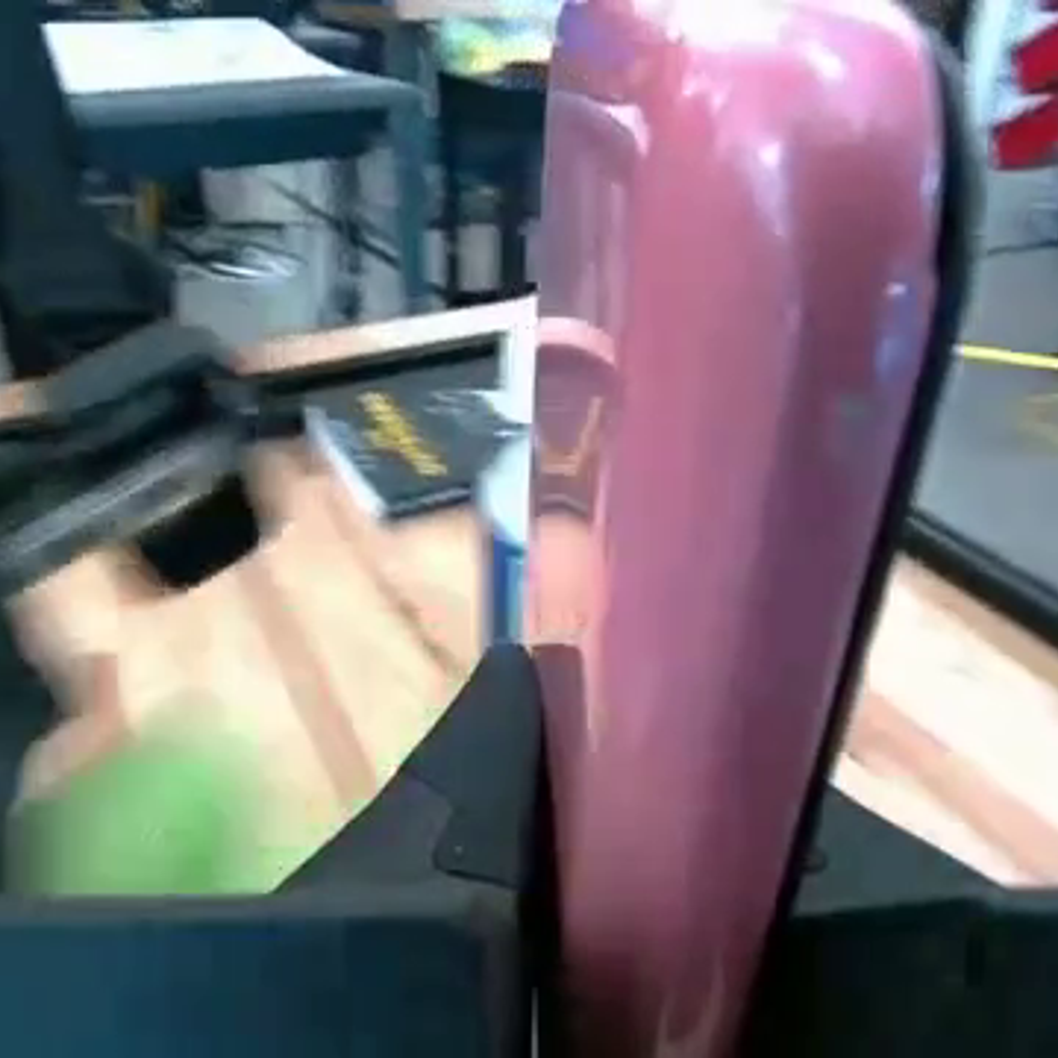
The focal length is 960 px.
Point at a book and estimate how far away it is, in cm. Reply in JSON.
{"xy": [412, 430], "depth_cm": 63.9}
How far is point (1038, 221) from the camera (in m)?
4.062
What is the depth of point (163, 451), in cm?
18.7
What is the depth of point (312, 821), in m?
0.373
